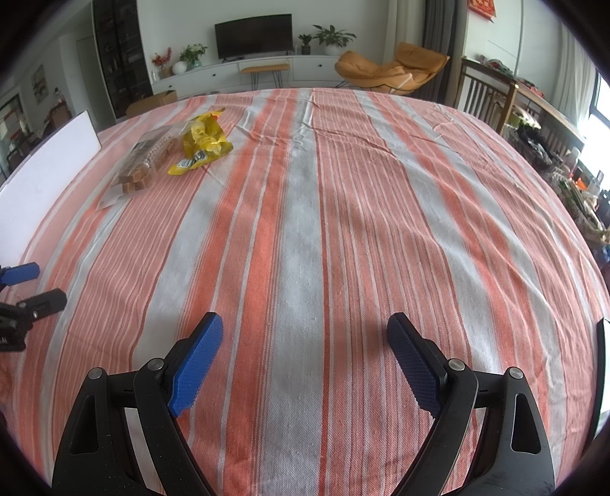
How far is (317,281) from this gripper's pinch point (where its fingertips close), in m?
0.022

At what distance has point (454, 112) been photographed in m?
0.370

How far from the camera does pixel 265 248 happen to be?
14.8 cm

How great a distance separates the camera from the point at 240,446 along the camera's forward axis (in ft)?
0.257

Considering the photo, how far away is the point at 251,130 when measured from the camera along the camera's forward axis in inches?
10.28

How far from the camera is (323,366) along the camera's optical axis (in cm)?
10.3

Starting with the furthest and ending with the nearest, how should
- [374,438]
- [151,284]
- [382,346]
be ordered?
1. [151,284]
2. [382,346]
3. [374,438]

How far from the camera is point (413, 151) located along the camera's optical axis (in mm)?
227

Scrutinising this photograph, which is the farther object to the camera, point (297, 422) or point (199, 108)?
point (199, 108)

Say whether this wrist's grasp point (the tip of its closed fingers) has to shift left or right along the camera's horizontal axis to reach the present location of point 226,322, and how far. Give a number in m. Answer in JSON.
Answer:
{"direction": "left", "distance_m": 0.041}

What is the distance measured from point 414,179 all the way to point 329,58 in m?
2.534

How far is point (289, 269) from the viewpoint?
13.8 cm

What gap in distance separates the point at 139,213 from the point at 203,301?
0.124 meters

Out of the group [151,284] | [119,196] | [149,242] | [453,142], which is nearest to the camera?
[151,284]

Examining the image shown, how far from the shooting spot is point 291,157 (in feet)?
0.701

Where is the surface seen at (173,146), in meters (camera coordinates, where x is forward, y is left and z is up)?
(0.254, 0.169, 0.141)

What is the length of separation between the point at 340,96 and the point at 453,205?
0.313 metres

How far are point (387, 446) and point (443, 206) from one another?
0.178 meters

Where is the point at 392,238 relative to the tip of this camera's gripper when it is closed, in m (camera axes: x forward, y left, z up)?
(0.020, -0.060, 0.046)

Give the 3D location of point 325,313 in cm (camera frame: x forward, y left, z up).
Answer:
(12.1, -1.2, -3.2)

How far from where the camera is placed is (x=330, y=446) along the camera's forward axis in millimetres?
79

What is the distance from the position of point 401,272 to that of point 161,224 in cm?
18.1

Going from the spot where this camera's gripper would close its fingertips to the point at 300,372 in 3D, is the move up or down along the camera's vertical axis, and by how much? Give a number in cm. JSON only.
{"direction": "down", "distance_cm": 2.1}

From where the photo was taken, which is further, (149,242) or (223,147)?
(223,147)

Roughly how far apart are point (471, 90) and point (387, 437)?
2.317 meters

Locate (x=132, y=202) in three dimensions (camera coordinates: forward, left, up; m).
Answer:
(0.187, 0.170, 0.050)

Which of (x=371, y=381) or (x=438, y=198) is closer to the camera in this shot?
(x=371, y=381)
